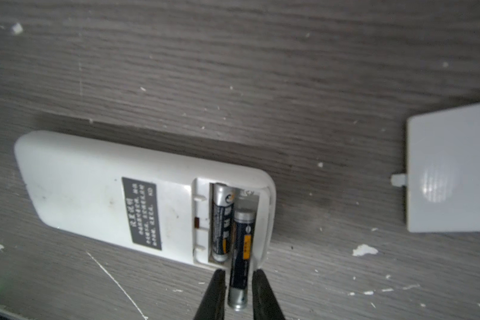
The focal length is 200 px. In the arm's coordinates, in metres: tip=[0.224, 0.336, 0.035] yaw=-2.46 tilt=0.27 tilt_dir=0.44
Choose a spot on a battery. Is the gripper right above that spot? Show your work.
Battery: at (244, 219)
Spot straight below the gripper: (238, 279)
Offset right in the picture ≈ 0.002 m
Offset up in the picture ≈ 0.029 m
Picture right, in the arm's axes = (cos(yaw), sin(yaw)) = (cos(-2.46), sin(-2.46)) = (-0.777, -0.630)
Picture up, in the arm's axes = (-sin(yaw), cos(yaw)) = (0.630, -0.777)
Move = offset right · picture right + offset up · picture up = 0.002 · (-0.777, -0.630) + 0.029 · (0.630, -0.777) = (0.017, -0.024) m
New position = tip + move = (0.224, 0.336) + (0.017, -0.024) = (0.241, 0.312) m
Length of the move = √(0.017² + (-0.024)²) = 0.029 m
Lined up (within 0.02 m)? 0.029 ≥ 0.02, so no
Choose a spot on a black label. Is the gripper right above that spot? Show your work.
Black label: at (140, 191)
Spot straight below the gripper: (238, 279)
Offset right in the picture ≈ -0.045 m
Offset up in the picture ≈ 0.038 m
Picture right, in the arm's axes = (cos(yaw), sin(yaw)) = (cos(-2.46), sin(-2.46)) = (-0.777, -0.630)
Picture up, in the arm's axes = (-sin(yaw), cos(yaw)) = (0.630, -0.777)
Move = offset right · picture right + offset up · picture up = -0.045 · (-0.777, -0.630) + 0.038 · (0.630, -0.777) = (0.059, -0.001) m
New position = tip + move = (0.224, 0.336) + (0.059, -0.001) = (0.283, 0.335) m
Length of the move = √(0.059² + (-0.001)²) = 0.059 m
Lined up (within 0.02 m)? 0.059 ≥ 0.02, so no
